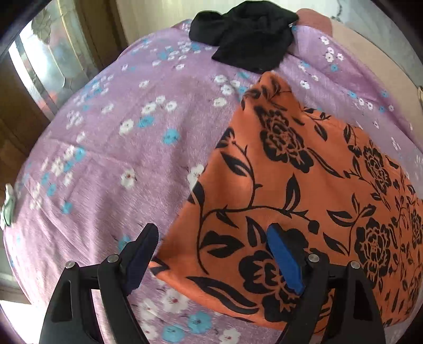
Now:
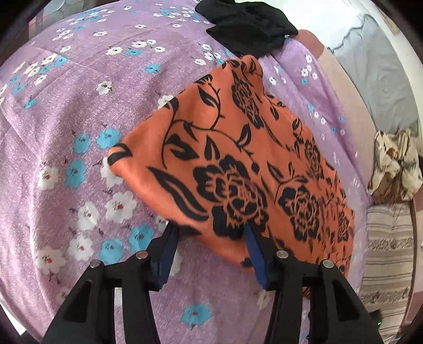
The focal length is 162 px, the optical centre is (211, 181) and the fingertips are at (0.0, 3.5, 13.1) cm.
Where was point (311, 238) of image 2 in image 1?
[382, 277]
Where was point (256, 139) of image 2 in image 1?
[307, 190]
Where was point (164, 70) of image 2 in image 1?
[183, 132]
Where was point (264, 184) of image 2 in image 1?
[329, 239]
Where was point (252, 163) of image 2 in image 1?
[307, 222]
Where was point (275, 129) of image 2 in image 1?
[327, 155]
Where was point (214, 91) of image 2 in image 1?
[242, 152]
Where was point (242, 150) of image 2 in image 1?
[292, 214]
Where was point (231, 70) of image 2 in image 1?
[254, 107]
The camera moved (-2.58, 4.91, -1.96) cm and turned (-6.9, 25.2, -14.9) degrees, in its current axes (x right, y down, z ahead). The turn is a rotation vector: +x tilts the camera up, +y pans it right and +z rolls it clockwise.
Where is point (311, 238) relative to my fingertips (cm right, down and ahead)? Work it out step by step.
In image 1: (382, 277)
Lens distortion: too large to triangulate
Depth ≈ 15.7 cm
Right of the camera ≈ 12.0 cm
Down from the camera ≈ 6.8 cm
From the fingertips = (right, down, depth) - fingertips = (12.0, 6.8, 15.7) - (0.0, 3.5, 13.1) = (12.0, 3.3, 2.6) cm
Would the fingertips close on that exact spot? no
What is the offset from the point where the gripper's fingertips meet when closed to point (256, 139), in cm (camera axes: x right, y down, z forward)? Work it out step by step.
In image 1: (307, 190)
Lens distortion: too large to triangulate
Depth ≈ 16.4 cm
Right of the camera ≈ 4.8 cm
Down from the camera ≈ -4.5 cm
From the fingertips = (right, down, depth) - fingertips = (4.8, -4.5, 16.4) - (0.0, 3.5, 13.1) = (4.8, -8.0, 3.3) cm
Would the fingertips close on that exact spot? no
